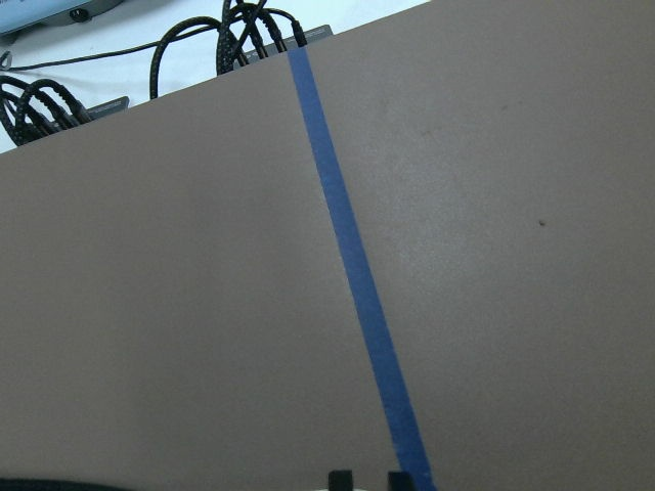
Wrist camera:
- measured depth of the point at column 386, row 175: 21.5 cm
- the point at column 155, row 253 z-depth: 22.3 cm
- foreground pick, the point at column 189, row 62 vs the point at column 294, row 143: the point at column 294, row 143
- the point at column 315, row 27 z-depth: 40.1 cm
